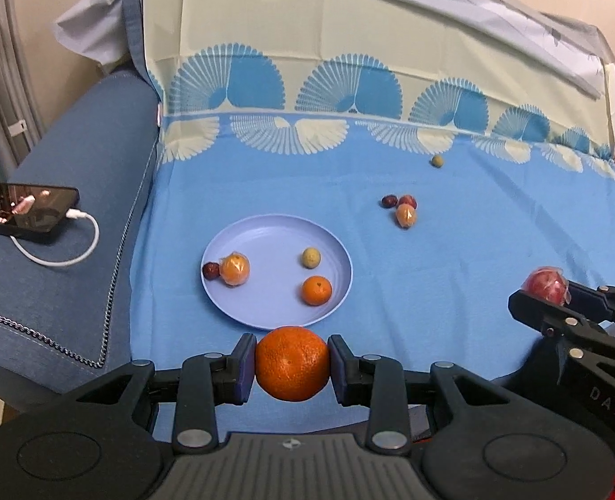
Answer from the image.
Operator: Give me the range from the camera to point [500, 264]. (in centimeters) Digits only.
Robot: 50.1
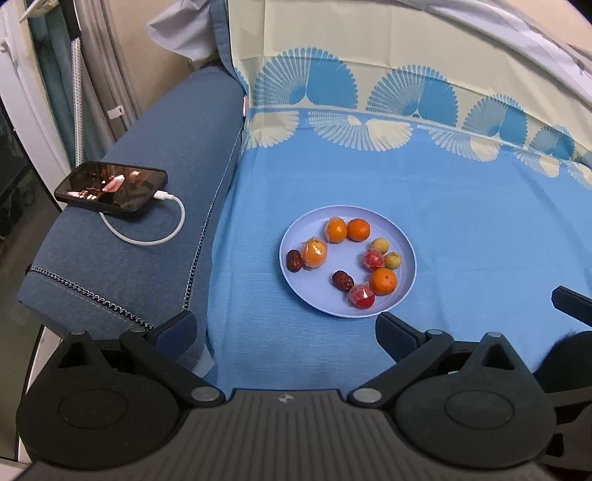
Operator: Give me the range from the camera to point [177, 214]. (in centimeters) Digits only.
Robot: 30.0
